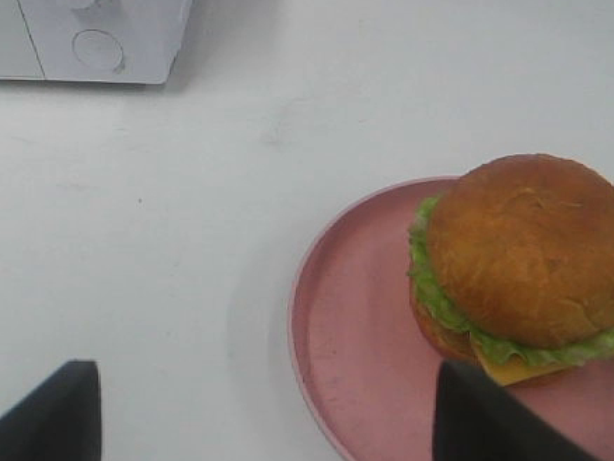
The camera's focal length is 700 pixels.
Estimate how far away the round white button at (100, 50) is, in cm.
47.6
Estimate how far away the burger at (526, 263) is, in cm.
32.8
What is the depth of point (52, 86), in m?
0.544
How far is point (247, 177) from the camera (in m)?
0.475
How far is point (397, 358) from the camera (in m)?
0.375
